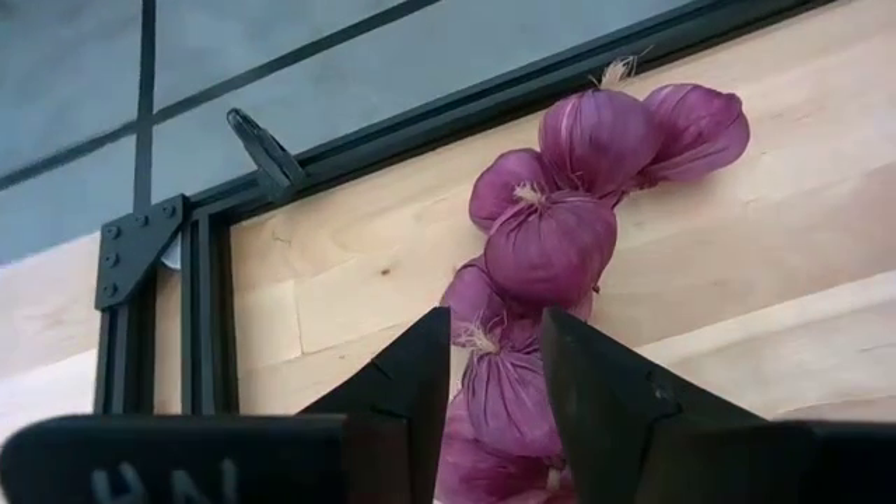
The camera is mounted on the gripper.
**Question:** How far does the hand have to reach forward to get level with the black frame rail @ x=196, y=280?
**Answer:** 15.3 cm.

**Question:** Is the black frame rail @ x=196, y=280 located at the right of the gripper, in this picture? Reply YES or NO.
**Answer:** NO.

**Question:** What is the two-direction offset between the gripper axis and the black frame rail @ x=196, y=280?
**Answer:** Left 16.5 cm and down 5.1 cm.

